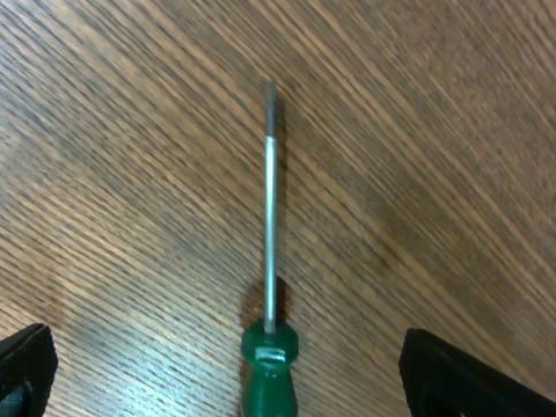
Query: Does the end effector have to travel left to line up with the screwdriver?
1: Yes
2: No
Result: 2: No
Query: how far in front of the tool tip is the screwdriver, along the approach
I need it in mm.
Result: 10 mm
